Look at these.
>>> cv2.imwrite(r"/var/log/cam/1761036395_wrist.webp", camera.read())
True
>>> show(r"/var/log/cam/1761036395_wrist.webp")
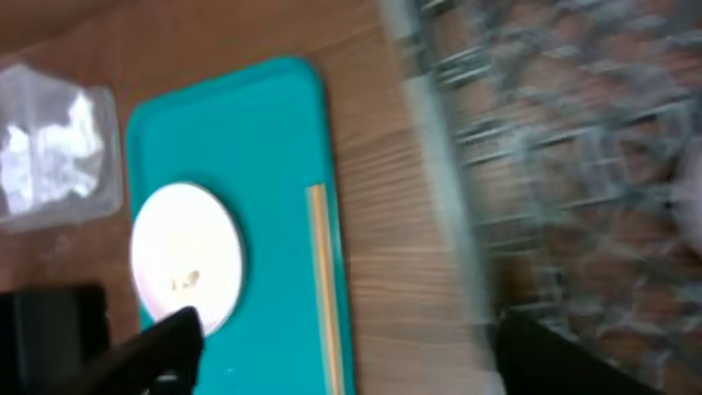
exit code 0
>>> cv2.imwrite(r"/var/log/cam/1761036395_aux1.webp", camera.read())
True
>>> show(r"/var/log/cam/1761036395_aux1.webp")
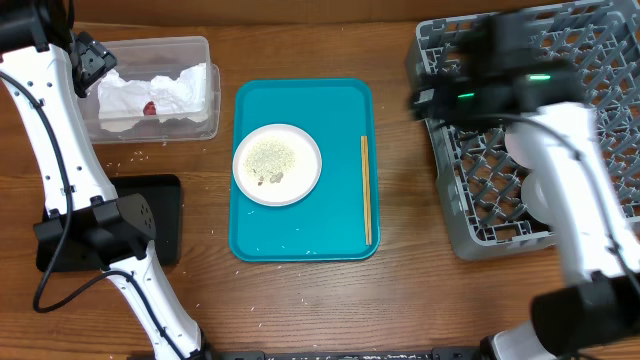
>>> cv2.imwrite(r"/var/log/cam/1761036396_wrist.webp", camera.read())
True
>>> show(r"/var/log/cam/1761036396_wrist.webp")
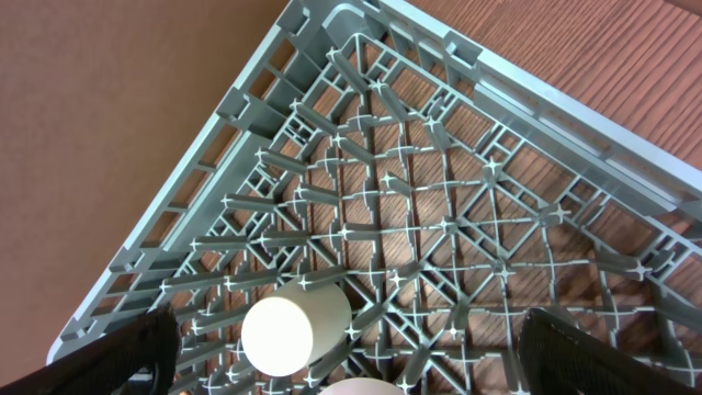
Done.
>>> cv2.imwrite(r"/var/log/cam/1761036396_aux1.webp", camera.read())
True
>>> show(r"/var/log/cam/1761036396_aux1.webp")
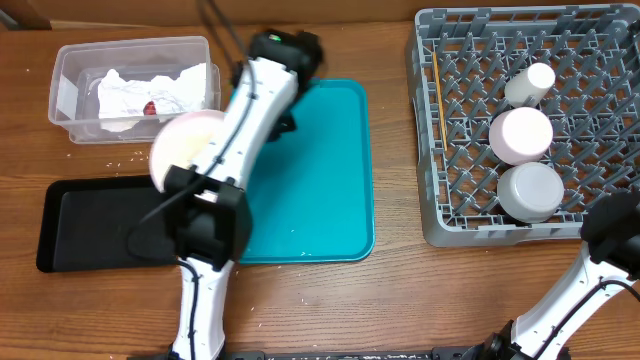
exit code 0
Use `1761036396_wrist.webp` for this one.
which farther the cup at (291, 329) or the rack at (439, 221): The rack
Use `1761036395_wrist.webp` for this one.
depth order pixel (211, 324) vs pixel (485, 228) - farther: Pixel (211, 324)
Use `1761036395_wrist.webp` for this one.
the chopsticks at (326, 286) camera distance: 36.4 centimetres
